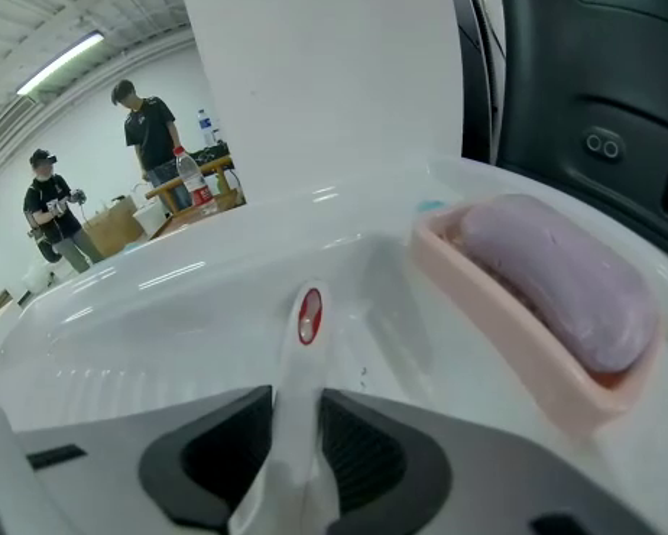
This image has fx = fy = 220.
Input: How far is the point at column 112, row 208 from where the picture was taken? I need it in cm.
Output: 240.0 cm.
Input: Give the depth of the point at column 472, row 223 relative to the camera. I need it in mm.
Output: 93 mm.
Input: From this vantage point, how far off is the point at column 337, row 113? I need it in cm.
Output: 16.0 cm.
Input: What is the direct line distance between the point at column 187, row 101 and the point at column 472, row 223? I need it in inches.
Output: 153.5 in.
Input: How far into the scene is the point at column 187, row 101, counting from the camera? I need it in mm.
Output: 2331 mm.
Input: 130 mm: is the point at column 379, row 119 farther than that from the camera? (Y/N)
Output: Y.
